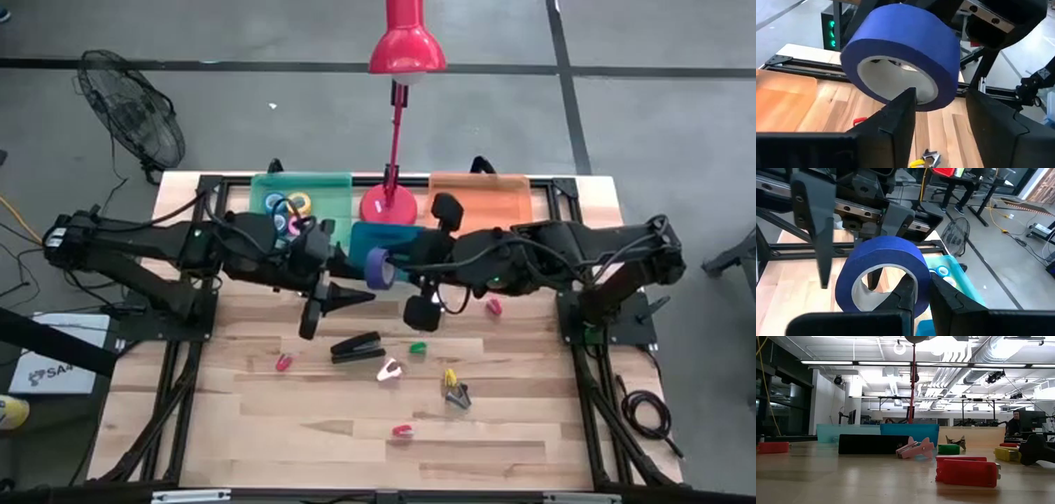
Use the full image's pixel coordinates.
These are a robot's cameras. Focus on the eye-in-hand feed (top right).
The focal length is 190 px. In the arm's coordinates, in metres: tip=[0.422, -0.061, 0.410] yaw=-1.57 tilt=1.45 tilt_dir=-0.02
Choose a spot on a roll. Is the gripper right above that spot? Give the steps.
Roll: pixel (904, 54)
Where the gripper would land: (942, 99)
Error right in the picture: about -0.027 m
Error up in the picture: about -0.016 m, after correcting for the viewing angle (in raw pixels, the point is above the landing spot)
Picture right, in the arm's axes = (cos(yaw), sin(yaw)) = (cos(-1.57), sin(-1.57)) = (0.001, -1.000)
Picture up, in the arm's axes = (-sin(yaw), cos(yaw)) = (1.000, 0.001)
Move = error right * picture right + error up * picture up = -0.027 * (0.001, -1.000) + (-0.016) * (1.000, 0.001) = (-0.016, 0.027) m
New position = tip + move = (0.422, -0.061) + (-0.016, 0.027) = (0.406, -0.034) m
Distance to move = sqrt((-0.016)^2 + 0.027^2) = 0.031 m
Lined up (within 0.02 m)? 0.031 >= 0.02, so no
